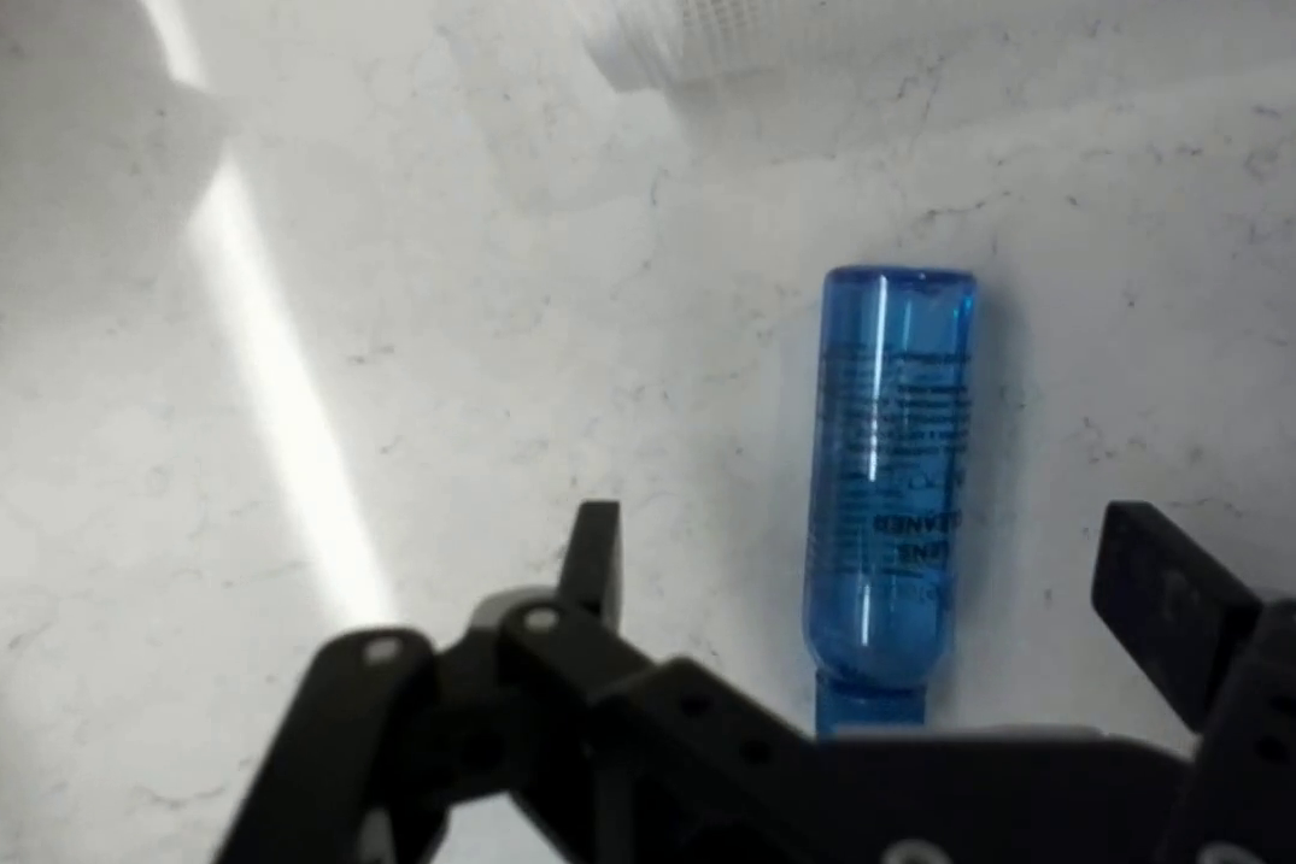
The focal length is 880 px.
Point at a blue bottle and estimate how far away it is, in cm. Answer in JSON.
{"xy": [890, 444], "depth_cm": 17.6}
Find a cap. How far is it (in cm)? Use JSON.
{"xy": [857, 706], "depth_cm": 19.0}
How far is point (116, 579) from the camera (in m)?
0.20
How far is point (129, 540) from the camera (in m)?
0.20
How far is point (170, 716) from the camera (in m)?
0.20
